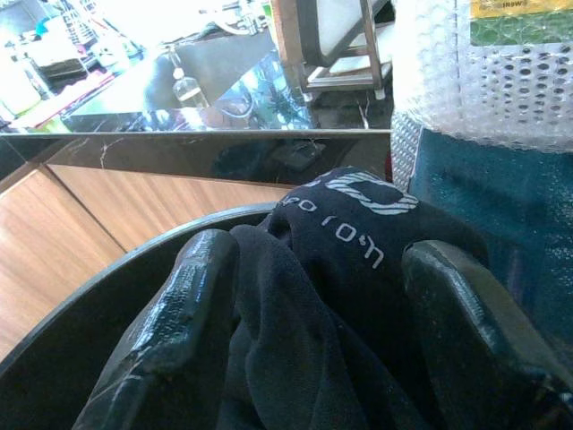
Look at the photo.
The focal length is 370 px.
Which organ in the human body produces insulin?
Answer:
The pancreas
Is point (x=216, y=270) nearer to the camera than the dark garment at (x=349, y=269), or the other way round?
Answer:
point (x=216, y=270)
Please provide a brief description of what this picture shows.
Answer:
Two dark gripper fingers are positioned around a dark cloth item with white lettering in a dark, round-rimmed container, with a glossy black surface and wood-look panels behind.
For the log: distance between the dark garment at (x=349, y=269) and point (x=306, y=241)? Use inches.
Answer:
0.8
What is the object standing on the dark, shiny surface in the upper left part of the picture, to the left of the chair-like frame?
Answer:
A clear bottle
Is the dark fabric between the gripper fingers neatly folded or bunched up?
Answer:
The fabric is bunched up.
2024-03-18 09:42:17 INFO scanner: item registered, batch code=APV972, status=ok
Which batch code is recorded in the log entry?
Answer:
APV972
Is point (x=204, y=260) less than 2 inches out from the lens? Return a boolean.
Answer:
false
